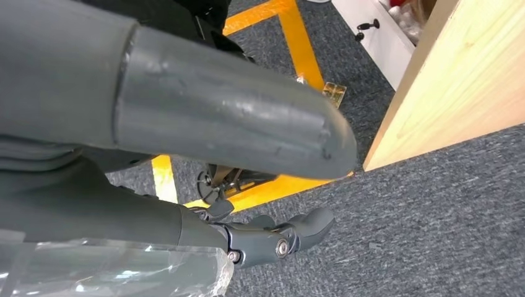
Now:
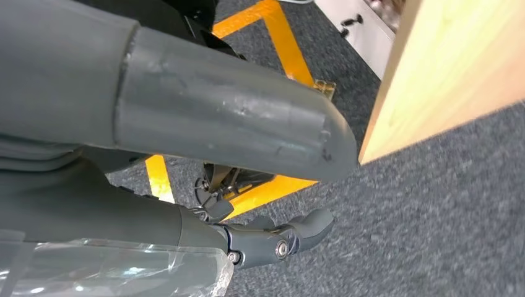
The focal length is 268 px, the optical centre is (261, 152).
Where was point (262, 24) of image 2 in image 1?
[277, 21]
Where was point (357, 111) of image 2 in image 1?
[366, 117]
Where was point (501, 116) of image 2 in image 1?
[513, 133]
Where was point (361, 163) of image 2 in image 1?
[366, 170]
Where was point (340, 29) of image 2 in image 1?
[356, 32]
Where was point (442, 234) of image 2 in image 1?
[441, 248]
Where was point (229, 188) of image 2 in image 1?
[232, 184]
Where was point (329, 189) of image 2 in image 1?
[330, 193]
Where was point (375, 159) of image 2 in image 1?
[380, 168]
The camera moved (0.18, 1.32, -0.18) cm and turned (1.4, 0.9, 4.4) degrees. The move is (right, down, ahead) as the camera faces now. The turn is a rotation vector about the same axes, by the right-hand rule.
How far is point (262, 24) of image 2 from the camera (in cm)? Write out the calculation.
Match in image 1: (277, 21)
Lens distortion: small
With the camera's turn undone = (277, 21) rotated by (-1.4, -0.9, -4.4) degrees = (263, 28)
Parallax in y = 28 - 24 = 4 px, too small to triangulate
Depth by eye ~ 83.0 cm
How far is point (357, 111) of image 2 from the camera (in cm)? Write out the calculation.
Match in image 1: (366, 117)
Lens distortion: small
With the camera's turn undone = (366, 117) rotated by (-1.4, -0.9, -4.4) degrees = (358, 116)
Parallax in y = 116 - 111 = 5 px, too small to triangulate
Depth by eye ~ 68.4 cm
